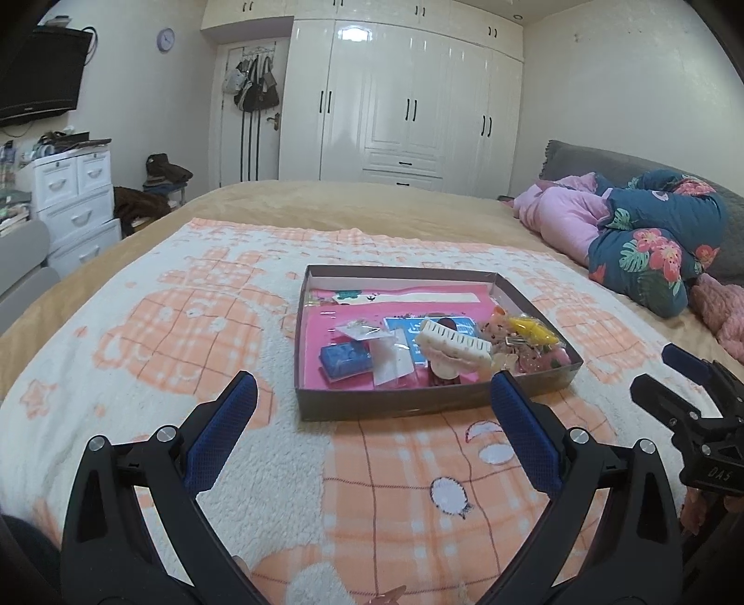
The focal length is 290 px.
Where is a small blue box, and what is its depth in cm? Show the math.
Pixel: (344, 360)
Edge pixels: (322, 365), (369, 352)
Apparent size = √((369 − 322)² + (365 − 352)²) = 49 px
True size ≈ 4.5 cm
Depth = focal length × true size / apparent size = 290 × 4.5 / 49 = 26.6 cm
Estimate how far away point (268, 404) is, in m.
0.222
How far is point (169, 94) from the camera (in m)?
1.548
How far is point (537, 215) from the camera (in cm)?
93.6
